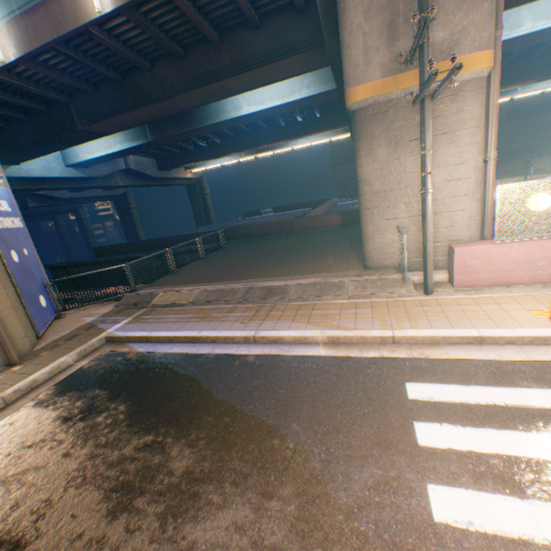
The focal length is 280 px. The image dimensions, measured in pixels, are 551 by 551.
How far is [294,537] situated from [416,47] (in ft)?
25.1

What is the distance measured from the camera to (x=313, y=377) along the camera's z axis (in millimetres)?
4699

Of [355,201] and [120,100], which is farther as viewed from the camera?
[355,201]

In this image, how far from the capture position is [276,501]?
2904mm

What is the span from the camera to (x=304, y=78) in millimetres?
15594

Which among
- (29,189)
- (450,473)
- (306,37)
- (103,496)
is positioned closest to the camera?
(450,473)

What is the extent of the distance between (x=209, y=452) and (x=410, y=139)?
8067 millimetres

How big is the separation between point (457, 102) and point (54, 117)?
61.3ft

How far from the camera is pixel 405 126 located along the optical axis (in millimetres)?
7047

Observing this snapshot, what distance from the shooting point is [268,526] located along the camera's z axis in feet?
8.86

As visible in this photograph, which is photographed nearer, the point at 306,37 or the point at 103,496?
the point at 103,496

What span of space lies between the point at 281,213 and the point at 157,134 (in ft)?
67.8

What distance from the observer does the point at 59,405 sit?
5176 mm

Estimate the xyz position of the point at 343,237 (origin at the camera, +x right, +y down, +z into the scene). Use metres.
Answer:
(3.52, -1.97, 14.19)

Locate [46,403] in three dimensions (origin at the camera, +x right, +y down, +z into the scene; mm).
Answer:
(-4398, 2460, 5301)

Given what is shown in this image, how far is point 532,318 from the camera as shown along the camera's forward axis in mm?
4910

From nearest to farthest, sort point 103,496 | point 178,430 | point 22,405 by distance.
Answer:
point 103,496 → point 178,430 → point 22,405

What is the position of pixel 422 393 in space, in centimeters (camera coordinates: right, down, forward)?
(211, 170, 396)

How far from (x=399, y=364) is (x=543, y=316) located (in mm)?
2774

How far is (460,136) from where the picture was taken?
22.3ft

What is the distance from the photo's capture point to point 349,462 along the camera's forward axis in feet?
10.4

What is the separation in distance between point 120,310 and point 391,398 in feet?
28.9

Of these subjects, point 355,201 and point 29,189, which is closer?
point 29,189
